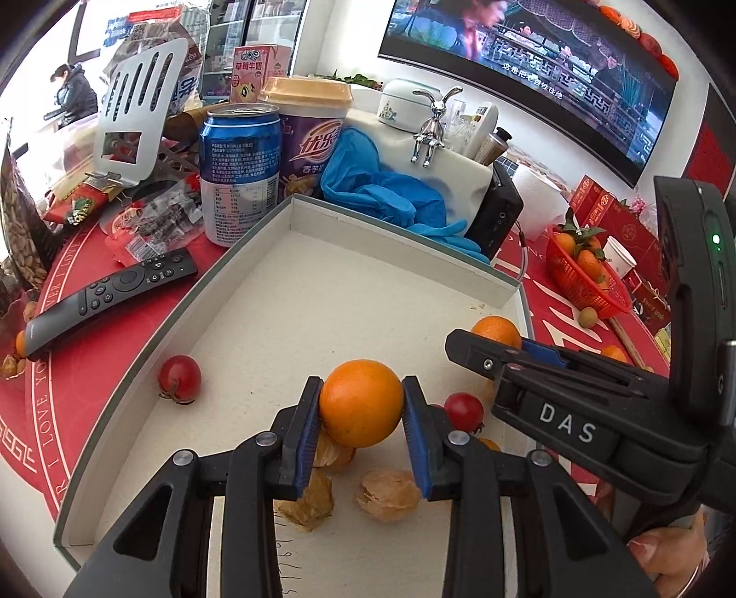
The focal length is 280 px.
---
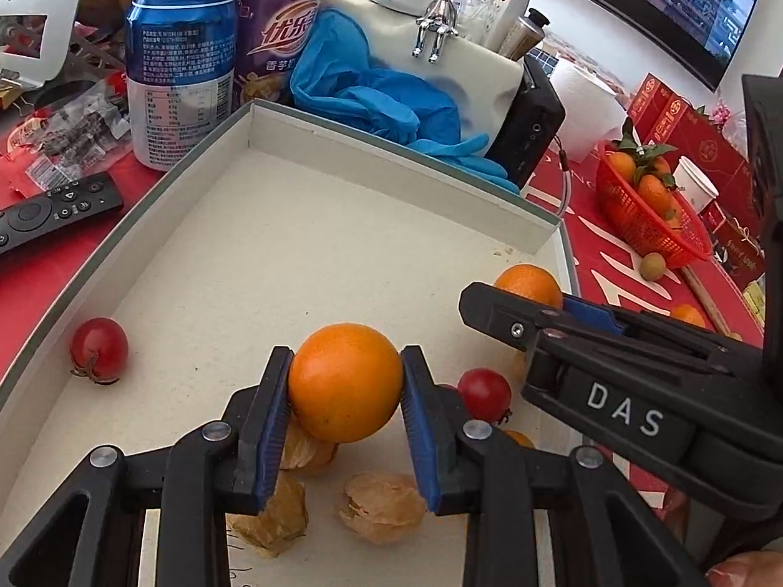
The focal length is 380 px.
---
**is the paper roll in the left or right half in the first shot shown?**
right

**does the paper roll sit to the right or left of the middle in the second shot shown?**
right

